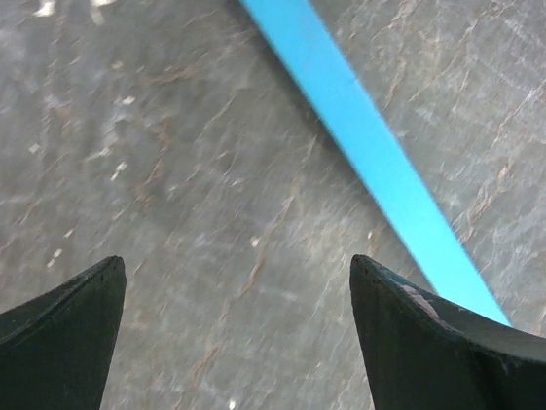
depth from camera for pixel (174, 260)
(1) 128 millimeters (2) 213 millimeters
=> 2
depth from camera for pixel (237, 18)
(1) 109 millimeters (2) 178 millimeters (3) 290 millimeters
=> 2
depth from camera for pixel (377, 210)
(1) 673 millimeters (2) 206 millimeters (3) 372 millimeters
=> 2
